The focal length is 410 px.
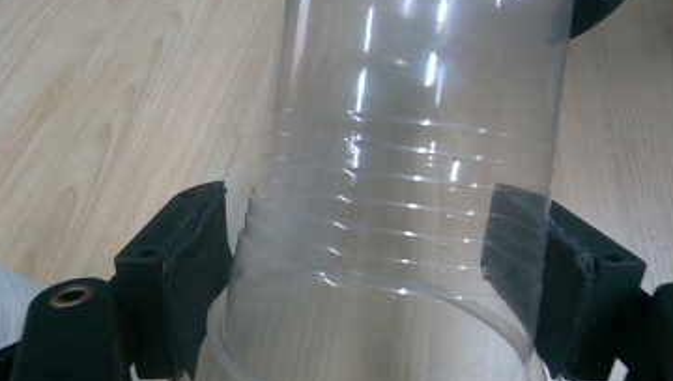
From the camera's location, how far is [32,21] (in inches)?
13.48

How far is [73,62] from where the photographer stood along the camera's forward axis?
0.30 m

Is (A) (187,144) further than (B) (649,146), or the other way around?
(A) (187,144)

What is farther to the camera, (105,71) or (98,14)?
(98,14)

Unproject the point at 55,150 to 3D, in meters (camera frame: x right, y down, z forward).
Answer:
(-0.182, -0.026, 0.254)

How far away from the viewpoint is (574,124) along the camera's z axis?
218 mm

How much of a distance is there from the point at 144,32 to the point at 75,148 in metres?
0.11

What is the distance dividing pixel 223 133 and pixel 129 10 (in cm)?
17.9

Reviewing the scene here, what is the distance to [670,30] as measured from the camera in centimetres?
24.6

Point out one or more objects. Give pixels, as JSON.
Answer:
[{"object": "clear cup", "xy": [410, 161]}]

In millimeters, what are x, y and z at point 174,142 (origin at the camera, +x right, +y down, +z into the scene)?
(-99, -29, 245)

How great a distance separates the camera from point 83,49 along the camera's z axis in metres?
0.31

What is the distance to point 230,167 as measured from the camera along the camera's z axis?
23.0cm

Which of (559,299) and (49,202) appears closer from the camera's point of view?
(559,299)

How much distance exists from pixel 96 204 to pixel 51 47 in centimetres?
18.0

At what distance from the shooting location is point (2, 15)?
0.35m

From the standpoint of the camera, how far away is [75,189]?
0.23 metres

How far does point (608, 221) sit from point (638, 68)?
0.10 metres
